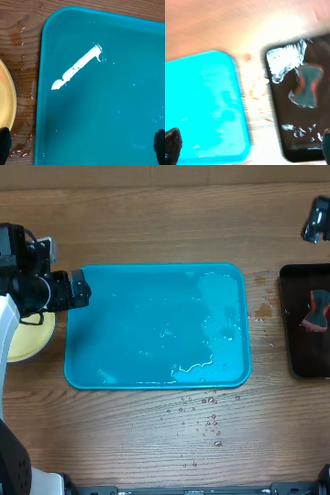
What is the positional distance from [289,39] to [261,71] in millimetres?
103

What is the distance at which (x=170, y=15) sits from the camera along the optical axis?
43.1cm

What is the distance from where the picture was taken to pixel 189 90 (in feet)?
1.42

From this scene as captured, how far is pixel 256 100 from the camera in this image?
0.39 m

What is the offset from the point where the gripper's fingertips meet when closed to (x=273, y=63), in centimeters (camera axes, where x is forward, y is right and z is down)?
(27.2, 6.3, -8.0)

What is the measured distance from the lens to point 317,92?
345 millimetres

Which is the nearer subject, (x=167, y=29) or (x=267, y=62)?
(x=267, y=62)

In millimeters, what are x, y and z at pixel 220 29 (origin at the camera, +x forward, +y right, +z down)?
(395, -71, -139)

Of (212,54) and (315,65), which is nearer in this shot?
(315,65)

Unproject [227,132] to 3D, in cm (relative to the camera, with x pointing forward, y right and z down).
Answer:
(41.3, -5.3, 13.7)

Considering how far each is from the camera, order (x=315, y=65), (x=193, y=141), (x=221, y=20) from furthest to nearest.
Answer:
1. (x=193, y=141)
2. (x=221, y=20)
3. (x=315, y=65)

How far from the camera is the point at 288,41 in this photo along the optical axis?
353 millimetres

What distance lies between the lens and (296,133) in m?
0.37

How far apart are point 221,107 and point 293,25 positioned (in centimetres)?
28.0

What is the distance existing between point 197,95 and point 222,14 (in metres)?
0.23

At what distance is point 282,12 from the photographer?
1.152ft

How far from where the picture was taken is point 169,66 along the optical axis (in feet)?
1.45

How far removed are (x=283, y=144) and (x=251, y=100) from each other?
139mm

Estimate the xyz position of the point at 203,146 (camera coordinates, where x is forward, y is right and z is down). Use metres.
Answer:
(0.437, -0.127, 0.188)

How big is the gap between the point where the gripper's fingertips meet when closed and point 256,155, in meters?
0.35

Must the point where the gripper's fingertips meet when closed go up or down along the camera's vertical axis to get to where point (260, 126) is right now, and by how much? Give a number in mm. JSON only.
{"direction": "down", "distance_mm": 82}

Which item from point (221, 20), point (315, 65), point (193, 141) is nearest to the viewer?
point (315, 65)

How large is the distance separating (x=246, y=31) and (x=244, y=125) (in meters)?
0.25

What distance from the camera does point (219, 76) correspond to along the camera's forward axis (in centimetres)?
40.5

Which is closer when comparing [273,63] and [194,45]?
[273,63]

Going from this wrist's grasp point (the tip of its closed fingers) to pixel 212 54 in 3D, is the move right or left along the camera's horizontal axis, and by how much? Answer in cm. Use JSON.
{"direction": "left", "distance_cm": 9.5}

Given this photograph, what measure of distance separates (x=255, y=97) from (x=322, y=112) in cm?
16.4
